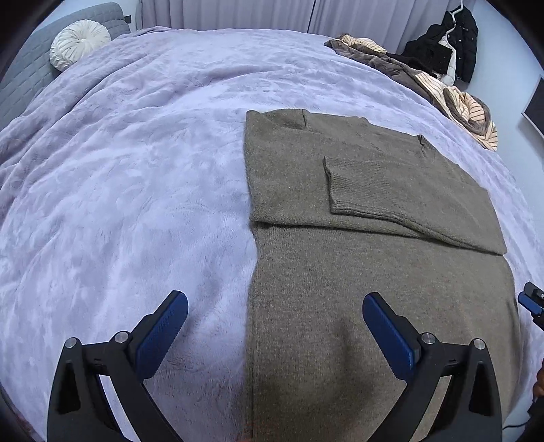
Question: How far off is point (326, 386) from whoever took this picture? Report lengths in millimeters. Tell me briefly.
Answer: Along the camera's viewing axis, point (326, 386) is 109 millimeters out.

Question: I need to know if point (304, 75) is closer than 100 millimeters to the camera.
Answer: nope

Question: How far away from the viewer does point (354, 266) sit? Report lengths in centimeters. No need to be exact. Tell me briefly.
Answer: The z-distance from the camera to point (354, 266) is 16 centimeters.

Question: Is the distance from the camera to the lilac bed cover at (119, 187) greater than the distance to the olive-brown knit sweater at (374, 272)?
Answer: yep

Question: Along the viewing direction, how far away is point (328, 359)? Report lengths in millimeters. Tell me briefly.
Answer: The distance between the lens and point (328, 359) is 118 millimeters.

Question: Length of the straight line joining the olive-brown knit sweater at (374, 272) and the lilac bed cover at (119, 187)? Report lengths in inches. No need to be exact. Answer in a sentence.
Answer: distance from the olive-brown knit sweater at (374, 272) to the lilac bed cover at (119, 187) is roughly 11 inches

